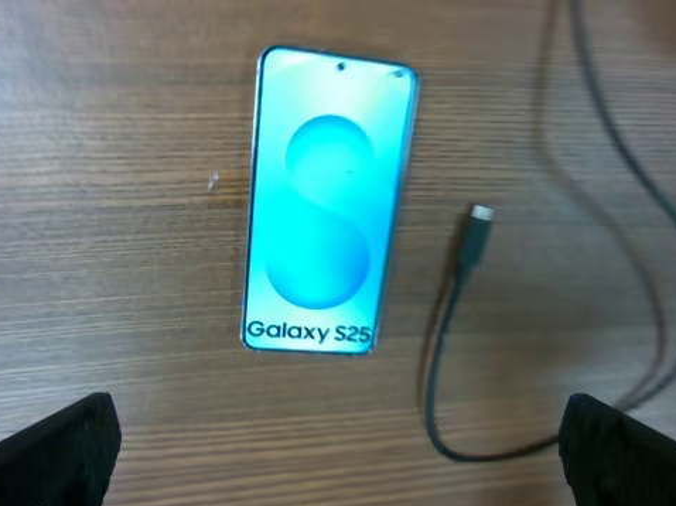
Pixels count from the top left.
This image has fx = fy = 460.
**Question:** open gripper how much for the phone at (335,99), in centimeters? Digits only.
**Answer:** 7.0

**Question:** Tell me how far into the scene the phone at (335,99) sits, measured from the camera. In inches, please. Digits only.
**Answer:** 8.0

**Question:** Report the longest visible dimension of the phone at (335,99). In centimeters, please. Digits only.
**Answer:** 14.3

